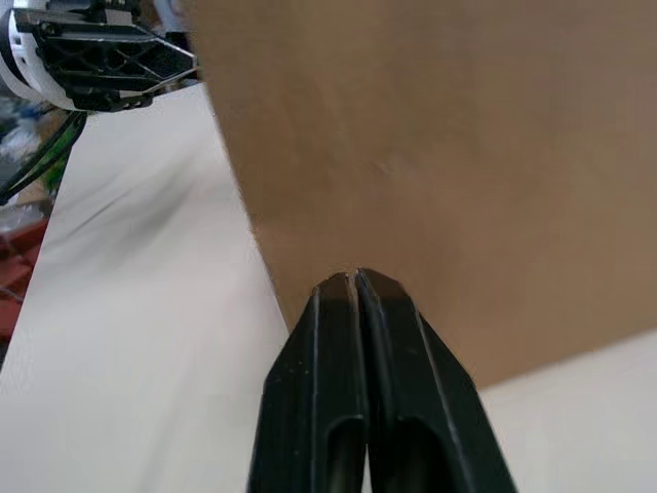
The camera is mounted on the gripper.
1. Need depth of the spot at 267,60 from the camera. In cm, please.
9.1cm.
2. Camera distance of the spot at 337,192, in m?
0.106m.
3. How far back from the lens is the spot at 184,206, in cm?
33.8cm.
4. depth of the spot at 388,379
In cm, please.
6.1cm.
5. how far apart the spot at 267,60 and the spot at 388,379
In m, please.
0.073m.
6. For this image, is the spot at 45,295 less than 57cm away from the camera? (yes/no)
Yes.
